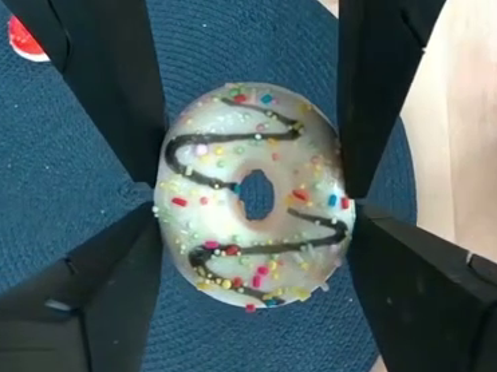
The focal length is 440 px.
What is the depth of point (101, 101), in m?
0.09
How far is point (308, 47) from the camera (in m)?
0.31
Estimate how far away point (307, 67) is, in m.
0.31
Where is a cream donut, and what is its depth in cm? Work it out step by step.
Pixel: (257, 264)
Edge pixels: (224, 87), (277, 305)
Size in pixels = sqrt((277 - 224)**2 + (305 - 87)**2) = 224 px
Actual size ~ 4.8 cm
Distance from the camera = focal length * actual size / size in pixels = 440 * 4.8 / 224 = 9.4 cm
